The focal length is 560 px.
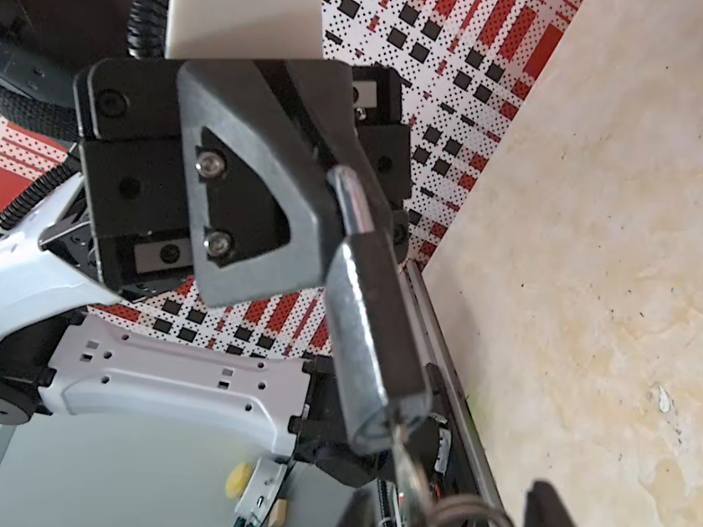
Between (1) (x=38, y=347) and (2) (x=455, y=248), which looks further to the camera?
(2) (x=455, y=248)

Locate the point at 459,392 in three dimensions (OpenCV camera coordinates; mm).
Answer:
(114, 120, 569)

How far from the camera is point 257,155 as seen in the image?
136 millimetres

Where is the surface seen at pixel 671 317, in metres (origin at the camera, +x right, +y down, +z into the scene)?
(0.216, 0.034, 0.353)

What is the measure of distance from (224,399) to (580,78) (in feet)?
1.489

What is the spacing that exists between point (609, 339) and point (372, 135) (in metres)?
0.292

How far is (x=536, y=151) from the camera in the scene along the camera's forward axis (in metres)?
0.595

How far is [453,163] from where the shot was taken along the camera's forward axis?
763 mm

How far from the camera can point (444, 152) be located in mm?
757

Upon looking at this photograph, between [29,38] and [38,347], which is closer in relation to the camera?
[29,38]

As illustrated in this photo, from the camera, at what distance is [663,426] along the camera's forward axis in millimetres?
334

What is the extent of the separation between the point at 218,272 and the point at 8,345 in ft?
1.183

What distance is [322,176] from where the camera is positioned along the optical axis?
4.79 inches

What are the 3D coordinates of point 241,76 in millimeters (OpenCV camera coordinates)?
(-29, -49, 157)

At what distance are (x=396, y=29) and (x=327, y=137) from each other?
60.4 cm

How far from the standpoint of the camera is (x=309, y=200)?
0.117 meters

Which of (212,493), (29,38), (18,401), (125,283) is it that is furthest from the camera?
(212,493)

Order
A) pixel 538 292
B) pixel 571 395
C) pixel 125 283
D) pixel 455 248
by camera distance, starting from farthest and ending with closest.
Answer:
pixel 455 248, pixel 538 292, pixel 571 395, pixel 125 283

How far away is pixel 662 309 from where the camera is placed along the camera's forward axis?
363mm

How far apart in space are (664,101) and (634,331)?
18.9cm

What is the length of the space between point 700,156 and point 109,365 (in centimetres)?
47.7

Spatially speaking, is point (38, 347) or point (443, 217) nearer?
point (38, 347)

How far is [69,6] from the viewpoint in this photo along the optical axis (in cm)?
22.3
